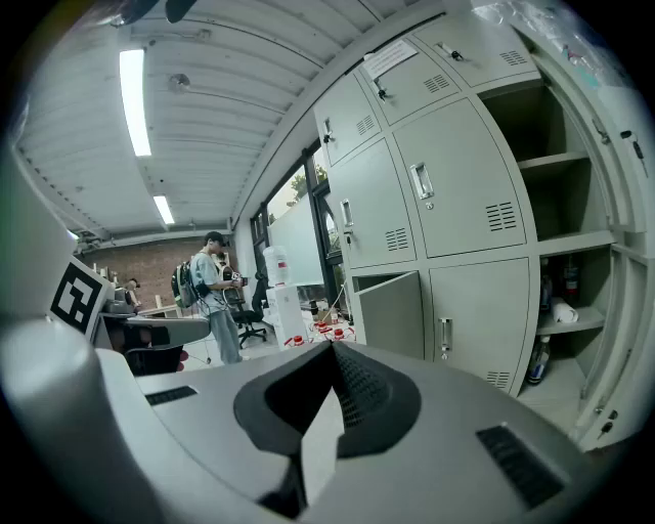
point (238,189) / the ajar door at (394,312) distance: 366.9 centimeters.
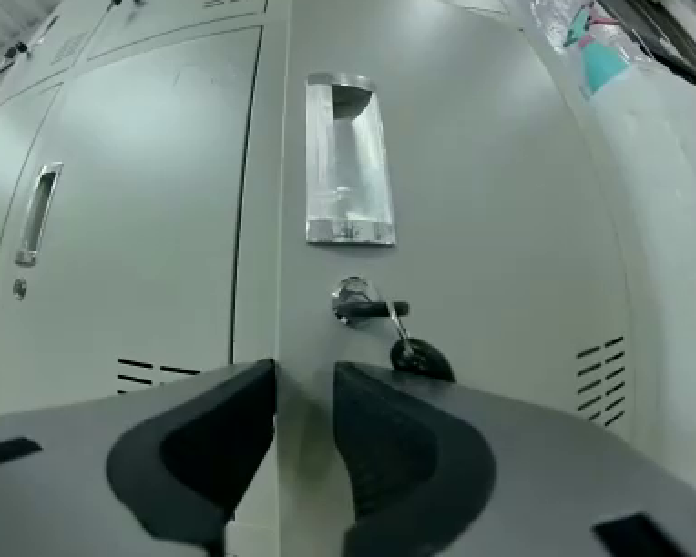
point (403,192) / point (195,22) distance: 31.7 centimeters.
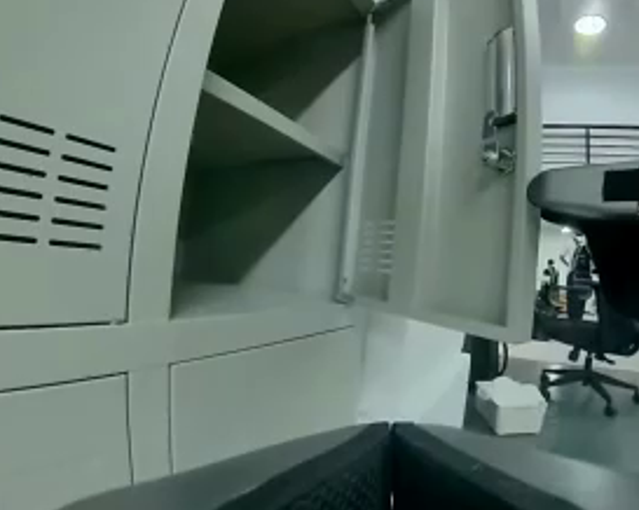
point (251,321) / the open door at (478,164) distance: 23.9 centimeters.
